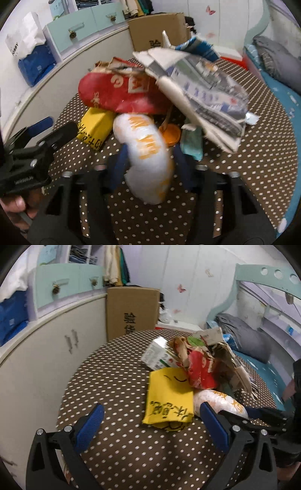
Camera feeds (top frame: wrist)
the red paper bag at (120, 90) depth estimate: 147 mm
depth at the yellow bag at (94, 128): 143 mm
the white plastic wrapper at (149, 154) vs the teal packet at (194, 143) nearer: the white plastic wrapper
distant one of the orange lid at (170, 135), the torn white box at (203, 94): the orange lid
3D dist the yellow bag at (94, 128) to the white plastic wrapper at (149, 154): 87 mm
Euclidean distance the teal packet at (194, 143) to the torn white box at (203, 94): 61 mm
